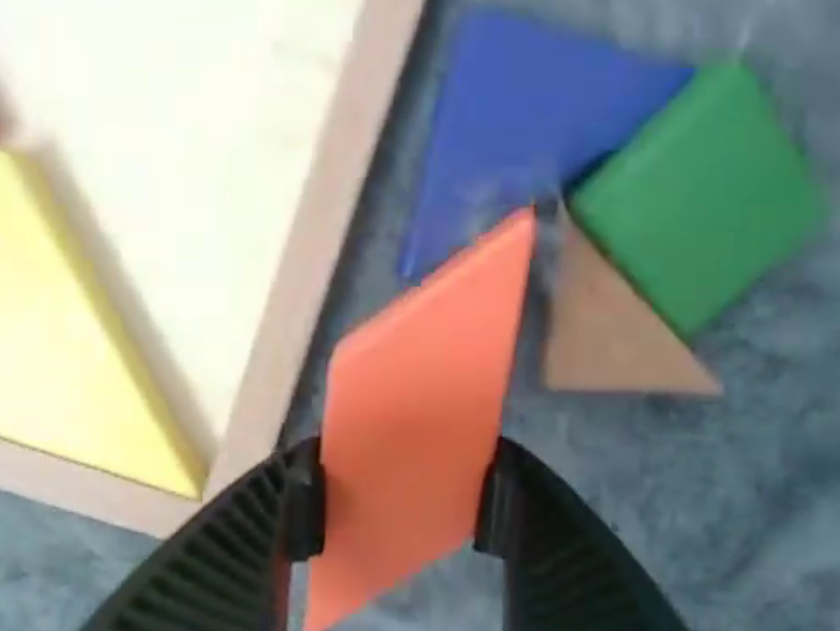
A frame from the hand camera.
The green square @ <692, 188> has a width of 0.037 meters.
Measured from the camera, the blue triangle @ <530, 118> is 0.134 meters away.
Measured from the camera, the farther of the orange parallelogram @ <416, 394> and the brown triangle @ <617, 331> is the brown triangle.
